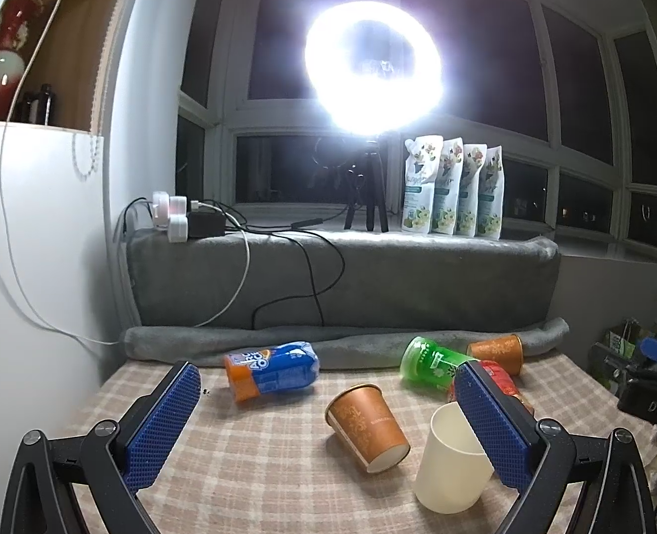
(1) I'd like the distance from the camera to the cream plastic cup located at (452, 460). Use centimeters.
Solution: Depth: 19 cm.
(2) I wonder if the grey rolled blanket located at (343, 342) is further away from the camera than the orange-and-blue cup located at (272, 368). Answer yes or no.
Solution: Yes.
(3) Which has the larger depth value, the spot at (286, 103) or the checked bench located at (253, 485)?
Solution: The spot at (286, 103), I'd say.
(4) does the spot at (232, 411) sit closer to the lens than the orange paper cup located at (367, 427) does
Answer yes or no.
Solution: No.
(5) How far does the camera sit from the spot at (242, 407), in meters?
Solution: Roughly 0.36 m.
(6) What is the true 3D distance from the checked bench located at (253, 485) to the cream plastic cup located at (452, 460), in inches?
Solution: approx 8 in
